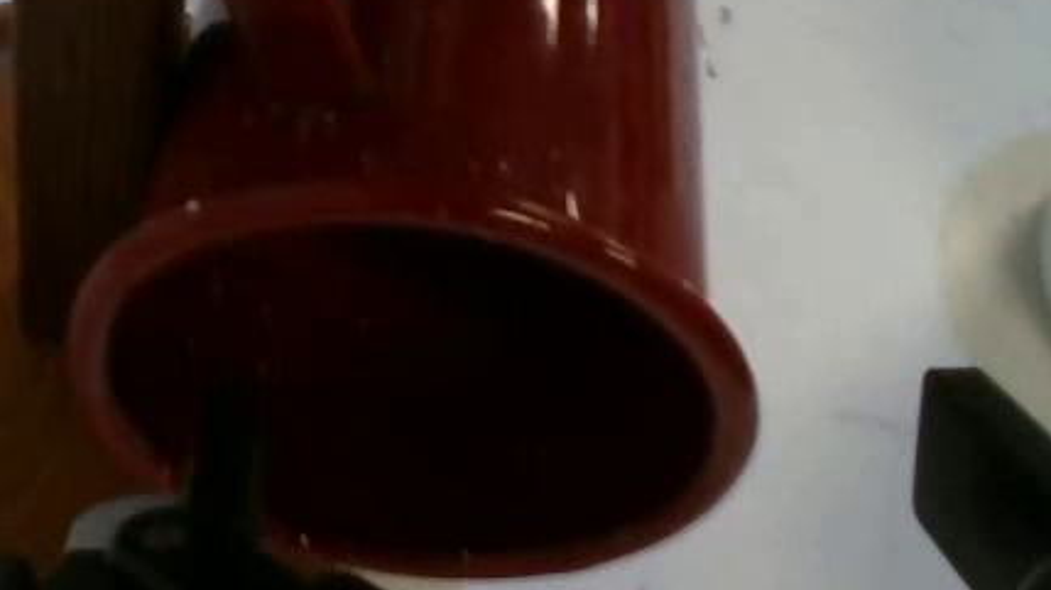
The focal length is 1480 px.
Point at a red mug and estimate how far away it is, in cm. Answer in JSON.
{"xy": [422, 358], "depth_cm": 27.2}
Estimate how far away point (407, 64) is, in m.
0.20
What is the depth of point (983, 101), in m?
0.38
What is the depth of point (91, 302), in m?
0.21
